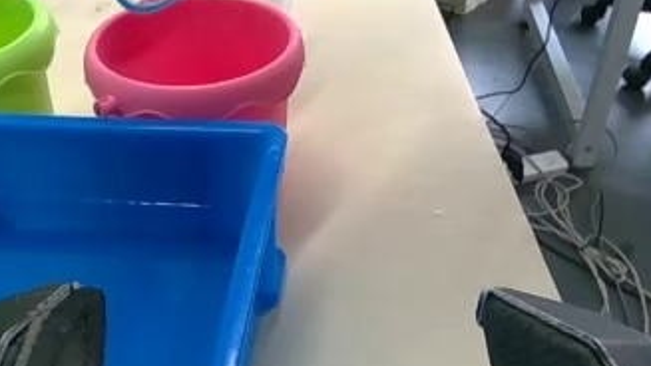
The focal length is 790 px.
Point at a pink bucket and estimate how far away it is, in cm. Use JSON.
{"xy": [206, 58], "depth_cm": 44.7}
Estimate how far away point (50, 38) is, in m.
0.409
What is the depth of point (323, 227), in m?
0.430
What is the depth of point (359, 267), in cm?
40.8
